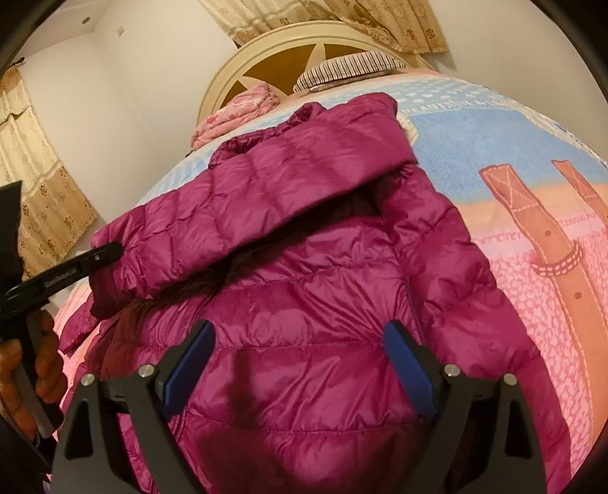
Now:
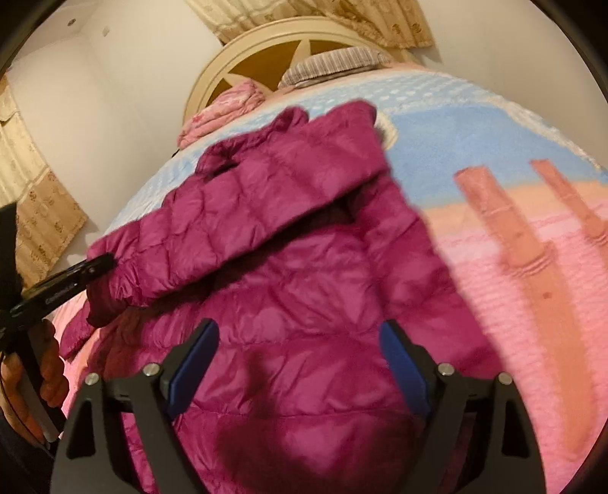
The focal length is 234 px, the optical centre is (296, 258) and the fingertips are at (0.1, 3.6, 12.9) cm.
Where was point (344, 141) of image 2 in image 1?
[367, 130]
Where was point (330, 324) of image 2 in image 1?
[359, 328]
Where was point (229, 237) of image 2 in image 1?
[239, 221]
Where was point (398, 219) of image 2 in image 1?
[428, 210]
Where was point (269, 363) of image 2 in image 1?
[289, 369]
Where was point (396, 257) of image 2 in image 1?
[428, 252]
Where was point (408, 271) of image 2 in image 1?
[442, 267]
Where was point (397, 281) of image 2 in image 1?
[431, 279]
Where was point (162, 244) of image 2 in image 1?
[166, 230]
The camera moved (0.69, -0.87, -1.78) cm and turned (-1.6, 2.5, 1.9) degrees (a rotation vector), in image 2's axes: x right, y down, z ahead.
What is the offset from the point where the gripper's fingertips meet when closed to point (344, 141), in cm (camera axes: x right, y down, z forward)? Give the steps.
Match in image 1: (367, 130)
Lens distortion: too large to triangulate
Estimated depth: about 18.4 cm
Right of the camera: about 4.2 cm
Down from the camera: about -10.3 cm
From the fingertips = (right, down, depth) - fingertips = (4.2, -10.3, 18.4) - (0.1, 3.6, 12.9) = (4.1, -13.9, 5.5) cm
Would closing now pinch that exact spot? no
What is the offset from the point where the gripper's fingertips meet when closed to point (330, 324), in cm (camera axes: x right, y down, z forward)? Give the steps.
Match in image 1: (359, 328)
Lens distortion: small
With the camera's turn undone = (359, 328) rotated by (1.6, -2.5, -1.9) degrees = (350, 318)
Shift in x = 350 - 330 = 20 px
Pixels from centre = 350 - 296 = 54 px
Depth = (focal length * move right - pixels from centre * move ahead) / shift = (234 * 0.69 - 54 * (-1.78)) / 20 = (161.46 - (-96.12)) / 20 = 257.58 / 20 = 12.9 cm
Right of the camera = (x - centre x) * depth / focal length = (330 - 296) * 12.9 / 234 = 1.9 cm
Down from the camera = (y - centre y) * depth / focal length = (324 - 258) * 12.9 / 234 = 3.6 cm
From the fingertips = (right, down, depth) - fingertips = (1.9, 3.6, 12.9) - (0.1, 3.6, 12.9) = (1.8, 0.0, 0.0) cm
Would closing now pinch that exact spot? yes
